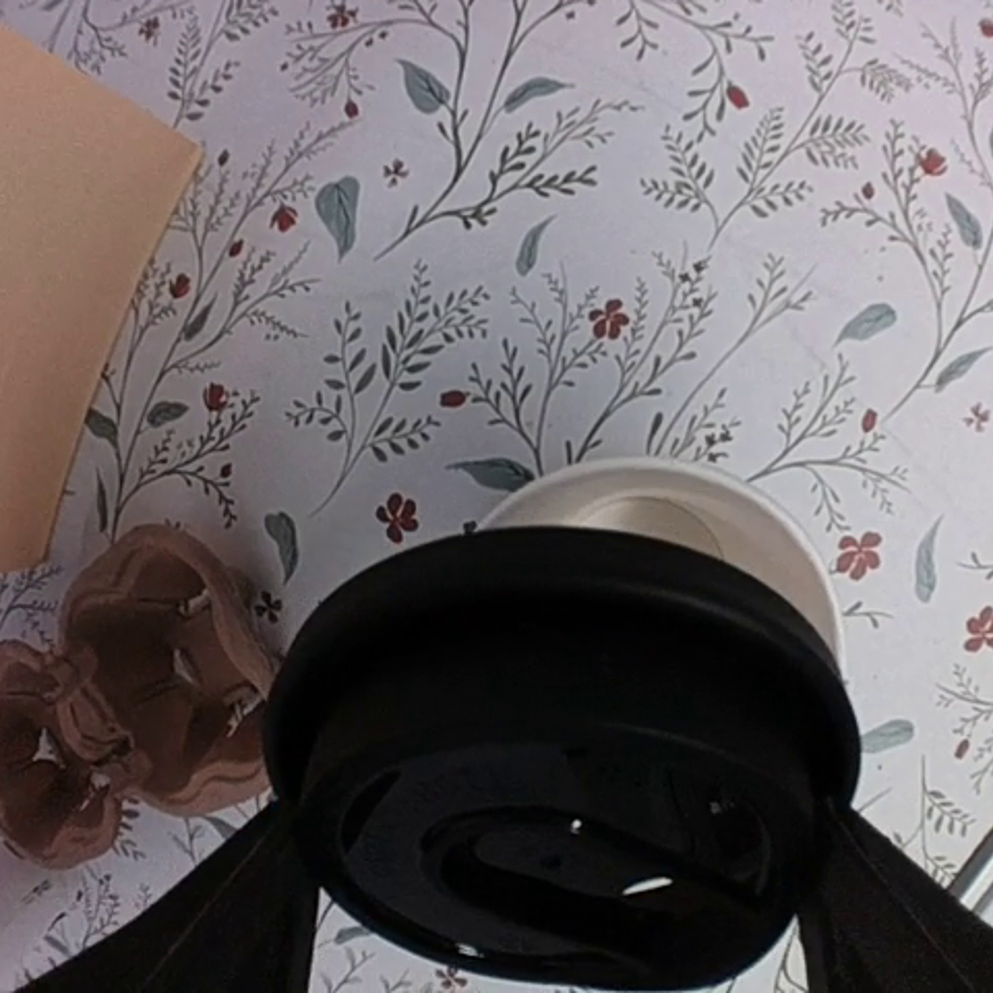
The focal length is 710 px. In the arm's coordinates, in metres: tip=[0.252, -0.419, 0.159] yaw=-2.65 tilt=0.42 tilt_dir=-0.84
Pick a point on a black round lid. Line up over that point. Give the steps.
Black round lid: pixel (565, 766)
Spot straight below the gripper: (557, 843)
Offset right in the picture ≈ 0.004 m
Offset up in the picture ≈ 0.022 m
Picture right, in the arm's axes = (cos(yaw), sin(yaw)) = (cos(-2.65), sin(-2.65)) = (-0.882, -0.472)
Picture up, in the arm's axes = (-sin(yaw), cos(yaw)) = (0.472, -0.882)
Move = offset right × picture right + offset up × picture up = 0.004 × (-0.882, -0.472) + 0.022 × (0.472, -0.882) = (0.007, -0.021) m
Target = tip + move = (0.252, -0.419) + (0.007, -0.021) = (0.259, -0.440) m
Length of the move = √(0.007² + (-0.021)²) = 0.022 m
Already lined up (within 0.02 m)? 0.022 ≥ 0.02, so no
